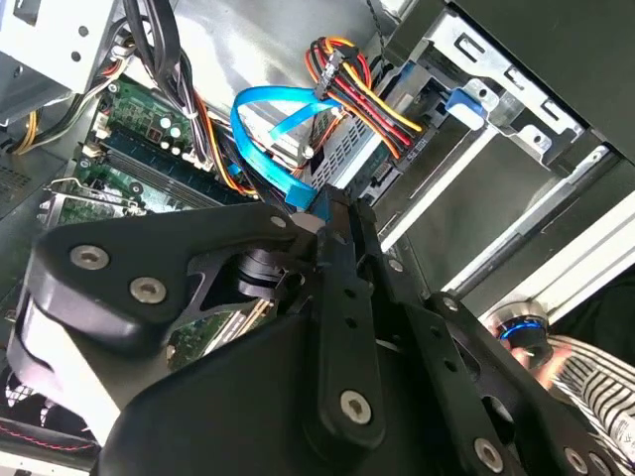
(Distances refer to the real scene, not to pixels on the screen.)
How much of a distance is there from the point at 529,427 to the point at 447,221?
20.2cm

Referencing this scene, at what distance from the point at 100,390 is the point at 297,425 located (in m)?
0.032

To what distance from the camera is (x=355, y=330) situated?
8.1cm

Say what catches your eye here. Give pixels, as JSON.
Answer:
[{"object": "looped blue data cable", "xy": [239, 121]}]

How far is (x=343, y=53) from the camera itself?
0.161m

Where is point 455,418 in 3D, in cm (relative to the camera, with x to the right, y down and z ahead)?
(2.5, 3.3, 7.0)

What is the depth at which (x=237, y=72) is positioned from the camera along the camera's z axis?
0.306 metres

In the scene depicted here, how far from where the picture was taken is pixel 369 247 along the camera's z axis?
13.1cm

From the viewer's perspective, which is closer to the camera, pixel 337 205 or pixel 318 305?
pixel 318 305

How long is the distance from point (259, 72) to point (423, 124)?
0.178 metres

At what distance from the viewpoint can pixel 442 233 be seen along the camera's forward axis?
0.906ft

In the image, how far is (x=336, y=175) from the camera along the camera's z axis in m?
0.208

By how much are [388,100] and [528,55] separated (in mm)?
67

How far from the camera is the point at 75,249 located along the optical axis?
70mm

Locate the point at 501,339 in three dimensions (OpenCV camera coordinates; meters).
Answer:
(0.213, 0.119, 0.449)

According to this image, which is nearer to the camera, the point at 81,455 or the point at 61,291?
the point at 61,291

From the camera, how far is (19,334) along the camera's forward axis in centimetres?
7.3
